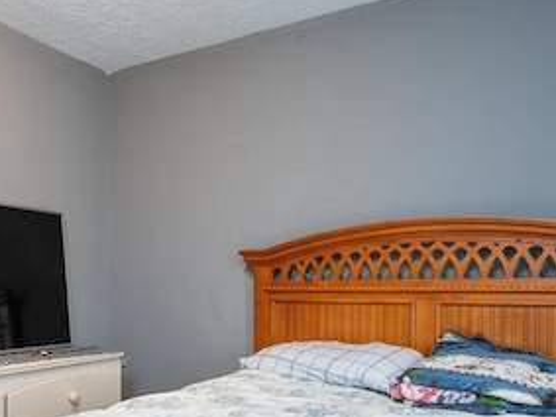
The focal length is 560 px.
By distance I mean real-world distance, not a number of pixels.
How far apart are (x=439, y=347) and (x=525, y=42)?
1273mm

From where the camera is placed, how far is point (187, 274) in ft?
10.1

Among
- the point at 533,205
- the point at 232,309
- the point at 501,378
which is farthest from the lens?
the point at 232,309

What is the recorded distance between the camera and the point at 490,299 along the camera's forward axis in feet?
7.46

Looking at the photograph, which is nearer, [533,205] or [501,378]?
[501,378]

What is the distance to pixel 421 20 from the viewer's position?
8.83ft

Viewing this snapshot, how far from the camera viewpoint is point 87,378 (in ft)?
8.32

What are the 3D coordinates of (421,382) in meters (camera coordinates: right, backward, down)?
(0.47, -1.87, 0.59)

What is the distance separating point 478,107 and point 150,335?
204 cm

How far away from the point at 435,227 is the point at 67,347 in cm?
194

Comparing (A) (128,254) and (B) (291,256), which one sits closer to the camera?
(B) (291,256)

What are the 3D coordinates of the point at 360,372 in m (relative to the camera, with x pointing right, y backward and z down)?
(0.30, -2.06, 0.62)

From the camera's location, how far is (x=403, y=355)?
2160 mm

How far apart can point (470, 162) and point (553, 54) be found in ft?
1.60

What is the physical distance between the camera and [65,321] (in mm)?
2888

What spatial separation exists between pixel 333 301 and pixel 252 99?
45.8 inches

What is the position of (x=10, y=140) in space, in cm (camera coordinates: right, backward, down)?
(-138, -280, -34)

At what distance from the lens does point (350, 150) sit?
9.06 ft

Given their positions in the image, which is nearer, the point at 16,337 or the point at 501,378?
the point at 501,378

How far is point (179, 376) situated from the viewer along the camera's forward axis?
3.01 metres

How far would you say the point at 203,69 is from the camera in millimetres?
3198

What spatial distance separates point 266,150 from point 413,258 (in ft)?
3.14

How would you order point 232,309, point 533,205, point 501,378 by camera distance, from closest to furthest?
point 501,378
point 533,205
point 232,309
